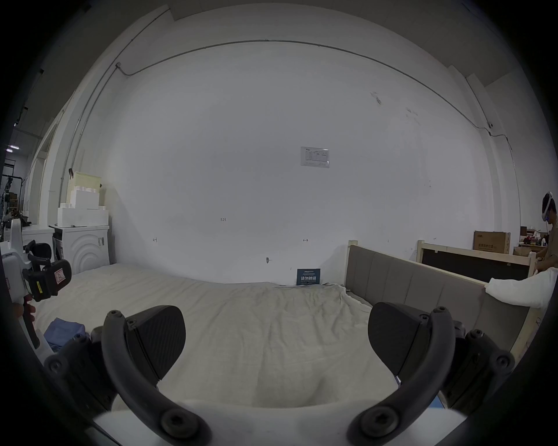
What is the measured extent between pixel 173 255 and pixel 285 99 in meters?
1.61

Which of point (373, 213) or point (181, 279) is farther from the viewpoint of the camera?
point (373, 213)

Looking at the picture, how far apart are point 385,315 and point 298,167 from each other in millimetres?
1208

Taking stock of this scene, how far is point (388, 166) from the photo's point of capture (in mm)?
1197

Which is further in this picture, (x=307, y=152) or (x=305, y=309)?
(x=307, y=152)

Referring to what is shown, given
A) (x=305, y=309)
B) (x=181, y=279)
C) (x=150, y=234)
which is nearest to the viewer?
(x=305, y=309)

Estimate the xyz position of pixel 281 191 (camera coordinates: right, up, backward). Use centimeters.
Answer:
(1.7, 22.9, -117.4)

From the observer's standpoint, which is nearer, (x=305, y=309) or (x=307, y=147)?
(x=305, y=309)

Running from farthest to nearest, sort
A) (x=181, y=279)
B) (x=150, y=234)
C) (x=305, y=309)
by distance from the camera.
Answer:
(x=150, y=234) → (x=181, y=279) → (x=305, y=309)

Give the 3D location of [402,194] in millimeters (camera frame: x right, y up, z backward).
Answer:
(1105, 265, -1204)

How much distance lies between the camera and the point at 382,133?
1.19 m

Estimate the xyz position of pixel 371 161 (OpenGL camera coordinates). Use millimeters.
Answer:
(778, 526, -1193)

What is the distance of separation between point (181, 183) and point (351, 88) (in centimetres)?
181.7

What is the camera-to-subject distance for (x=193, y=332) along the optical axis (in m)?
0.50

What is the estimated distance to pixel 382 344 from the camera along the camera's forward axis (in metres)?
0.06

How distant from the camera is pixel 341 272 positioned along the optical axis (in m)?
1.19

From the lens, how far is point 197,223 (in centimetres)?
115.1

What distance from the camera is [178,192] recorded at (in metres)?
1.14

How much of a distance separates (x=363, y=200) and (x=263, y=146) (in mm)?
881

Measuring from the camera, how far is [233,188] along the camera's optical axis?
116.0 cm

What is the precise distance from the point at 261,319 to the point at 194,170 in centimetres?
113.4

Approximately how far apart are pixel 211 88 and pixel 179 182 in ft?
3.18

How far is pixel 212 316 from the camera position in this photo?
0.64 metres
